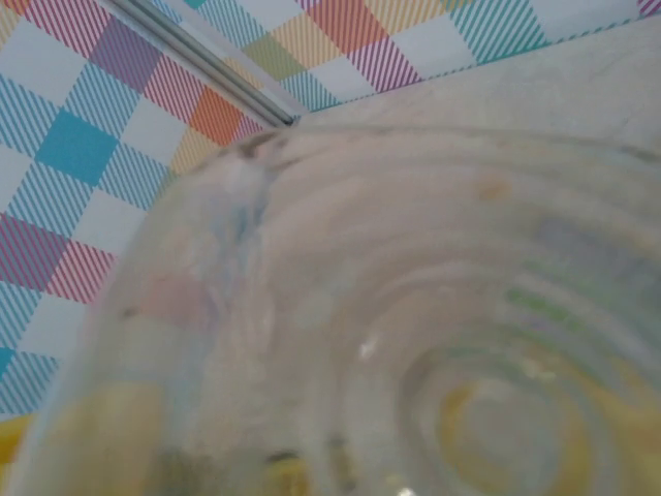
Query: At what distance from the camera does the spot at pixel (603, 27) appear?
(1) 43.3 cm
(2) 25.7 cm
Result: 1
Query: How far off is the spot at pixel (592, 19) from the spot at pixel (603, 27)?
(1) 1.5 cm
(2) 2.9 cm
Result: 1
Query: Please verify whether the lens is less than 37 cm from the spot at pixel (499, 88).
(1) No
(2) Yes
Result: 1
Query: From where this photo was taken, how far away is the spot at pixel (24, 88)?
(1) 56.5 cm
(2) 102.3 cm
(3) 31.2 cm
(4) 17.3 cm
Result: 1
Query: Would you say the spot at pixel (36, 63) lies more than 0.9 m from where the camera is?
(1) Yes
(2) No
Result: 2
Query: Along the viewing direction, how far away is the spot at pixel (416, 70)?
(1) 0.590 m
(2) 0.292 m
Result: 1
